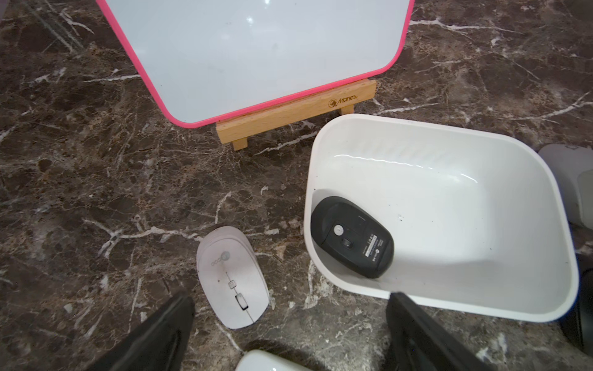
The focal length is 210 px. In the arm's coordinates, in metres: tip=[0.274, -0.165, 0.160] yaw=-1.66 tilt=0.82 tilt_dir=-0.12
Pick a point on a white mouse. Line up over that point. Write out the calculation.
White mouse: pixel (229, 272)
Spot straight below the gripper: (284, 281)
Offset right in the picture ≈ -0.056 m
Offset up in the picture ≈ 0.009 m
Picture right, in the arm's axes = (cos(yaw), sin(yaw)) = (cos(-1.66), sin(-1.66)) = (-0.089, -0.996)
Picture up, in the arm's axes = (-sin(yaw), cos(yaw)) = (0.996, -0.089)
Move = offset right × picture right + offset up × picture up = -0.056 × (-0.089, -0.996) + 0.009 × (0.996, -0.089) = (0.014, 0.055) m
Goal = tip + move = (0.274, -0.165) + (0.014, 0.055) = (0.288, -0.110) m
Distance to move = √(0.014² + 0.055²) = 0.057 m
Already lined up (within 0.02 m)? 0.057 ≥ 0.02, so no
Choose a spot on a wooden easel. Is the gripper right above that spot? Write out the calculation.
Wooden easel: pixel (338, 98)
Spot straight below the gripper: (284, 281)
Offset right in the picture ≈ 0.058 m
Offset up in the picture ≈ 0.183 m
Picture right, in the arm's axes = (cos(yaw), sin(yaw)) = (cos(-1.66), sin(-1.66)) = (-0.089, -0.996)
Picture up, in the arm's axes = (-sin(yaw), cos(yaw)) = (0.996, -0.089)
Move = offset right × picture right + offset up × picture up = 0.058 × (-0.089, -0.996) + 0.183 × (0.996, -0.089) = (0.177, -0.074) m
Goal = tip + move = (0.274, -0.165) + (0.177, -0.074) = (0.451, -0.239) m
Distance to move = √(0.177² + (-0.074)²) = 0.192 m
Lined up (within 0.02 m)? 0.192 ≥ 0.02, so no
